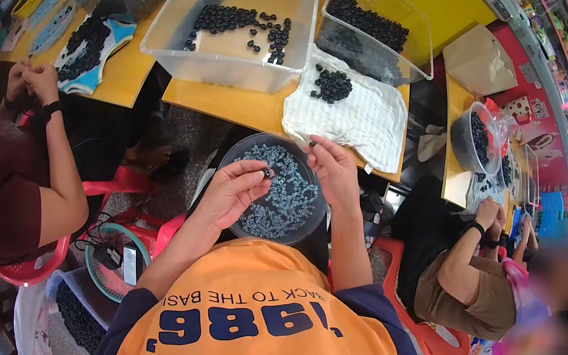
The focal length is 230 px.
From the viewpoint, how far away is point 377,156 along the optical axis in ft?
1.657

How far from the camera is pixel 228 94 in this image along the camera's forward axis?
1.474 feet

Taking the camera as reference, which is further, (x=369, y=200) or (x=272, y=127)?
(x=369, y=200)

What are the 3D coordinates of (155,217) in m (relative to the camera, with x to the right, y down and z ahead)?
(-0.537, 0.166, 0.817)

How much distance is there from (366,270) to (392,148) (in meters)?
0.312

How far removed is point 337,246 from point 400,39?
25.27 inches

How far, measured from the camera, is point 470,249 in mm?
459

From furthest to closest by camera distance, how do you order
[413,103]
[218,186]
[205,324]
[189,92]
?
[413,103] → [189,92] → [218,186] → [205,324]

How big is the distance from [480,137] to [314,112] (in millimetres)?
585

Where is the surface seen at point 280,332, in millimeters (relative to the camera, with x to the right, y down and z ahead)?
(-6, 171, 204)

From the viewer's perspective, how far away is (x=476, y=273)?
383 mm

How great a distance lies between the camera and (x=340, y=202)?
1.207ft

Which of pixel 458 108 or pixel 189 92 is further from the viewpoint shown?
pixel 458 108

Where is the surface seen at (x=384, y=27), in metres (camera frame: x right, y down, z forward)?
(0.306, -0.469, 0.532)

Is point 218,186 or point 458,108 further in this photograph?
point 458,108

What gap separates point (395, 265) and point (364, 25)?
2.771 ft

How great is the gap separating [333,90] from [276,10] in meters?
0.284

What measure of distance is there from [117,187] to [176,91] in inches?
14.02

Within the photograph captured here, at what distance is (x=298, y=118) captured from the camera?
47.2cm

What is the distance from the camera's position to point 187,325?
19.3cm

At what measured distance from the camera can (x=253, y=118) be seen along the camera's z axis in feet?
1.476

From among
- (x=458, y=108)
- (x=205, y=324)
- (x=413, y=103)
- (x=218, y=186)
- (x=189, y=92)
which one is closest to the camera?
(x=205, y=324)

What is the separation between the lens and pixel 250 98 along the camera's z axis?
1.502ft
